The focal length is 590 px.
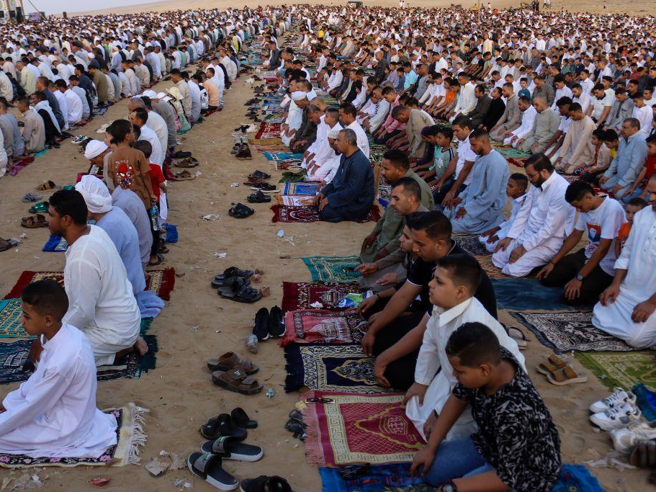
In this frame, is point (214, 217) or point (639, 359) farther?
point (214, 217)

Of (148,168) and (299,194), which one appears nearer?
(148,168)

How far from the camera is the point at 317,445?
356 cm

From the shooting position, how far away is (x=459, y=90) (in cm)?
1353

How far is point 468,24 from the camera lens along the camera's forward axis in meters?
35.3

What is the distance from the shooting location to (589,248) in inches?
221

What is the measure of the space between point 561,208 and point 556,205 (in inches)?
2.2

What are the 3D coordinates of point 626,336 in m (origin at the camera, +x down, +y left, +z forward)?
(0.71, -2.36, 4.71)

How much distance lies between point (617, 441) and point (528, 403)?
131cm

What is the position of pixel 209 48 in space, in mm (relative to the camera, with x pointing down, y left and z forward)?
(-9994, 5987, 29668)

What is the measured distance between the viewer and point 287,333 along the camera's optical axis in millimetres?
4802

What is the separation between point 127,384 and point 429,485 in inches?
86.2

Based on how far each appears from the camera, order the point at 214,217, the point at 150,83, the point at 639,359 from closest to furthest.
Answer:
the point at 639,359, the point at 214,217, the point at 150,83

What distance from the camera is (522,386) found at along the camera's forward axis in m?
2.68

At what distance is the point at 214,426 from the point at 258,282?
2.36 m

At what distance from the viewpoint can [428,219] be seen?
3.81 m

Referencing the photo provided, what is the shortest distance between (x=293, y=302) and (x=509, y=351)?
2.72 meters

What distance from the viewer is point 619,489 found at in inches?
129

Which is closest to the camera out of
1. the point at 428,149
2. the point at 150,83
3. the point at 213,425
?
the point at 213,425

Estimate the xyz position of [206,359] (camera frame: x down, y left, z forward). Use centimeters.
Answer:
(88, 95, 455)

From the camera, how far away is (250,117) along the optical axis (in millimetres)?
13923

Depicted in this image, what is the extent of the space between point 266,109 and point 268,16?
34.0 m

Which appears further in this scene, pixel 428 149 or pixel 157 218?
pixel 428 149
